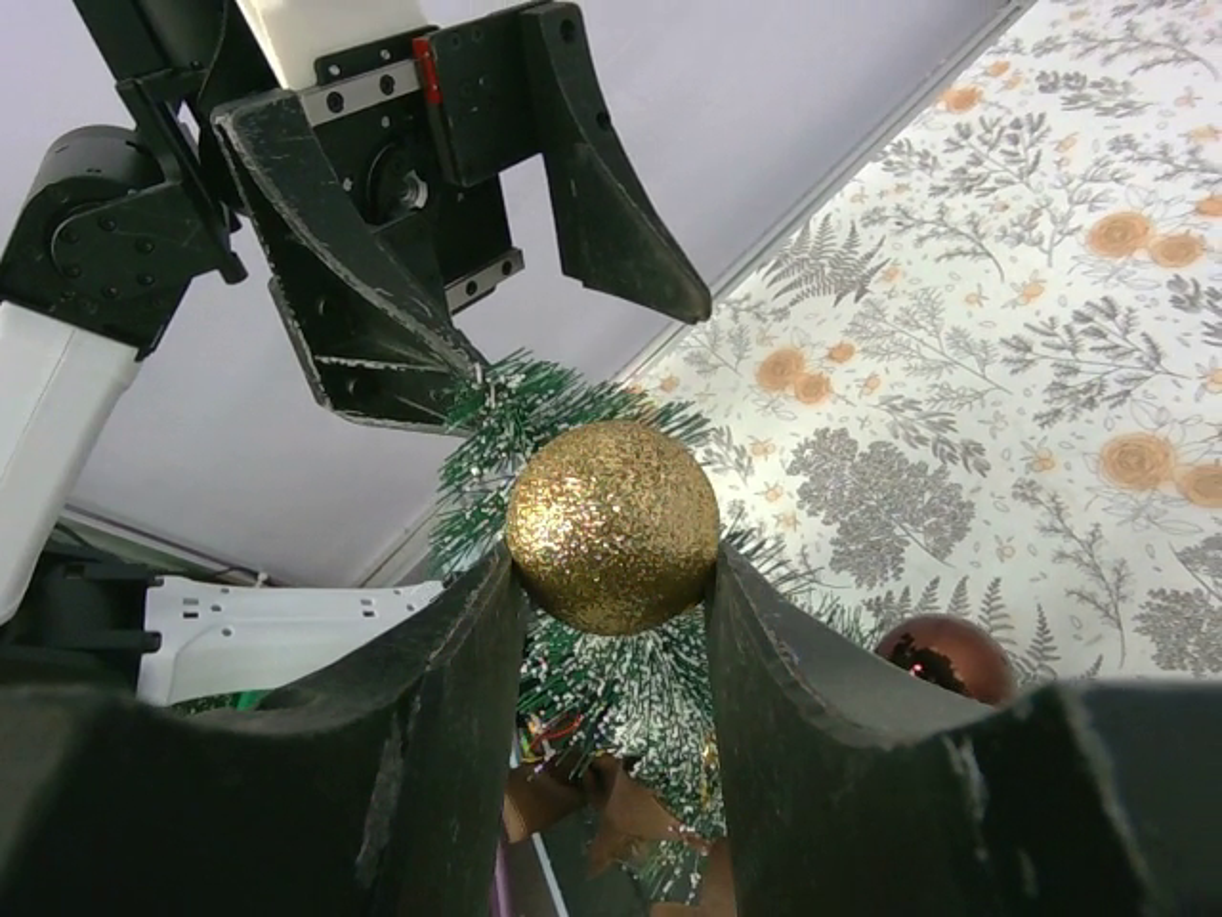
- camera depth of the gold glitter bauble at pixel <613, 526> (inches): 5
